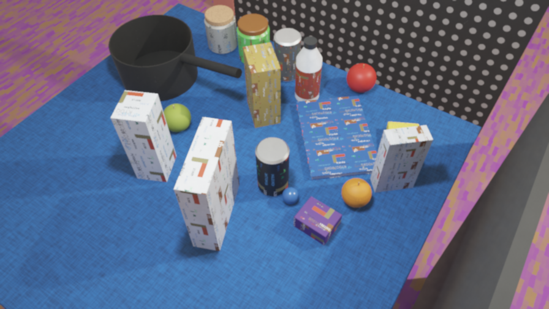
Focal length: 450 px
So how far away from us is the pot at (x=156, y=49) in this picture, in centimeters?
Around 121.6 cm.
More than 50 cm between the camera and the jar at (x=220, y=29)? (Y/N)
Y.
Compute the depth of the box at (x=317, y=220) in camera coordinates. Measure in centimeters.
Around 86.1 cm.
